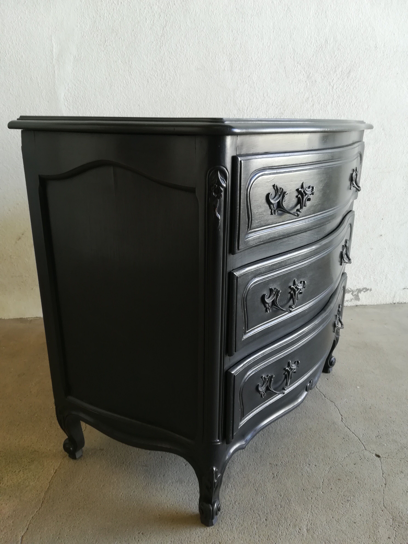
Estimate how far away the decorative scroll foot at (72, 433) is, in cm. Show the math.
Edge pixels: (69, 414), (76, 459)
True size ≈ 11.6 cm
Size in the image = √((76 − 69)² + (459 − 414)²) = 46 px
Focal length ≈ 410 px
Distance from the camera = focal length × true size ÷ size in the image = 410 × 11.6 ÷ 46 = 103.4 cm
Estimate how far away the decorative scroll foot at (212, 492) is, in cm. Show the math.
Edge pixels: (212, 466), (208, 526)
True size ≈ 12.7 cm
Size in the image = √((212 − 208)² + (526 − 466)²) = 60 px
Distance from the camera = focal length × true size ÷ size in the image = 410 × 12.7 ÷ 60 = 86.8 cm
